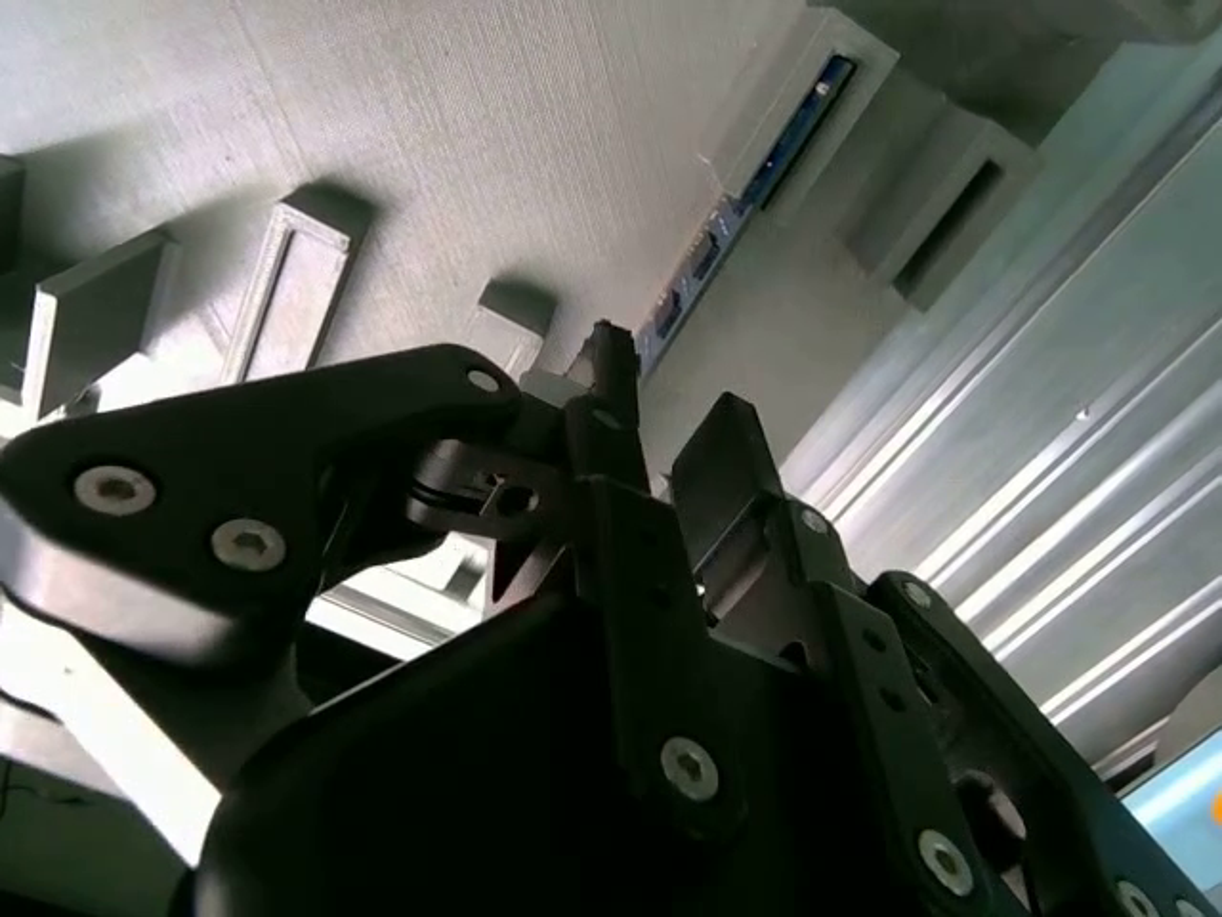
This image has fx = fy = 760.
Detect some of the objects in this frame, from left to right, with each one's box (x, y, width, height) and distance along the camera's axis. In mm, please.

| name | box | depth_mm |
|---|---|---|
| gray rectangular block | [21, 231, 151, 189] | 160 |
| gray rectangular block | [221, 185, 151, 199] | 165 |
| blue circuit board | [636, 55, 221, 321] | 153 |
| gray plastic slot holder | [701, 6, 198, 214] | 139 |
| gray rectangular block | [846, 103, 193, 206] | 141 |

